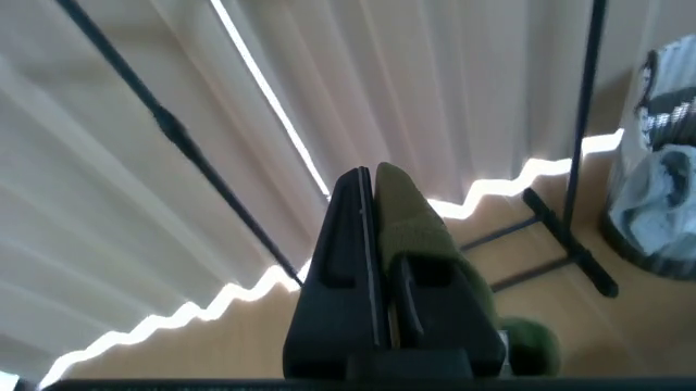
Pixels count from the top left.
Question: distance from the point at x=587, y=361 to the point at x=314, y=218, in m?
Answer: 0.824 meters

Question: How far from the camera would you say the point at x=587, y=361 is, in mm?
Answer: 871 millimeters

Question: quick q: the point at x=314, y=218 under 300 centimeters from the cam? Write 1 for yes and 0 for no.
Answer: 1

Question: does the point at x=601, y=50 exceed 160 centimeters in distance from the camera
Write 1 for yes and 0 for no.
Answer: 0

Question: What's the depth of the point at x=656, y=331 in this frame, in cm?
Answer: 86.1 centimeters

